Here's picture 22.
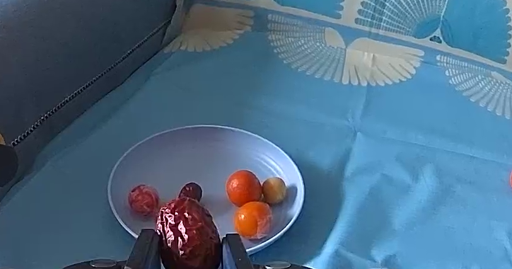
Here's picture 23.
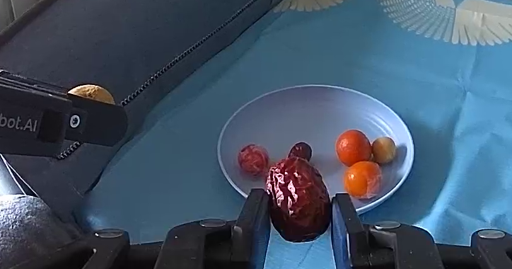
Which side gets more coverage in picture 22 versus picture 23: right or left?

right

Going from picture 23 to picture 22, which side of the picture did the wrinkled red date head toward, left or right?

left

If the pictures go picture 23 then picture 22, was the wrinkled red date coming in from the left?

no

